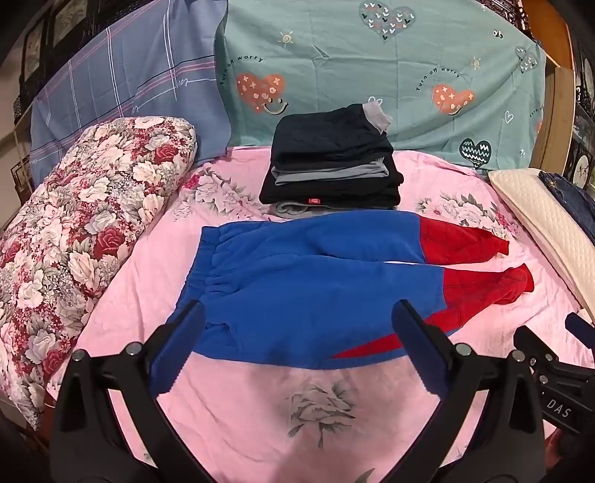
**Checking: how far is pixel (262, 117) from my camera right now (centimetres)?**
62.9

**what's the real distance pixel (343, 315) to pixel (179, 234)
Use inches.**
14.0

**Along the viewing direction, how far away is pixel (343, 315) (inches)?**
11.1

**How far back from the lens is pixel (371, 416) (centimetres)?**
18.0

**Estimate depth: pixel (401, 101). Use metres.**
0.524

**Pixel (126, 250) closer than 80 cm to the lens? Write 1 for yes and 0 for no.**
1

